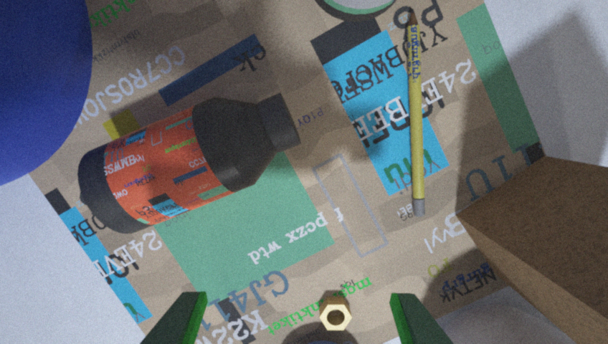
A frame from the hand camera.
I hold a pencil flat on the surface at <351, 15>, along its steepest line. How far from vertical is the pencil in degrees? around 1 deg
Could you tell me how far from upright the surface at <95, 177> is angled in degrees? around 68 deg
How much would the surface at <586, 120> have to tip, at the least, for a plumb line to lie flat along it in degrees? around 90 deg
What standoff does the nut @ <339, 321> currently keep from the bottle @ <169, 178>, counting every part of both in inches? around 4 inches
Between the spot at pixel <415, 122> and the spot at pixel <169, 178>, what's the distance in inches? around 6 inches
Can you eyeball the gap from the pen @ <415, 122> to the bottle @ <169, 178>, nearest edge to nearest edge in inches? around 3 inches
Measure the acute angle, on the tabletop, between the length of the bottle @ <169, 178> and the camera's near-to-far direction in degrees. around 65 deg
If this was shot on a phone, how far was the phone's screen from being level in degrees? around 11 deg
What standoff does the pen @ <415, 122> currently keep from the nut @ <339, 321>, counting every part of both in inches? around 3 inches
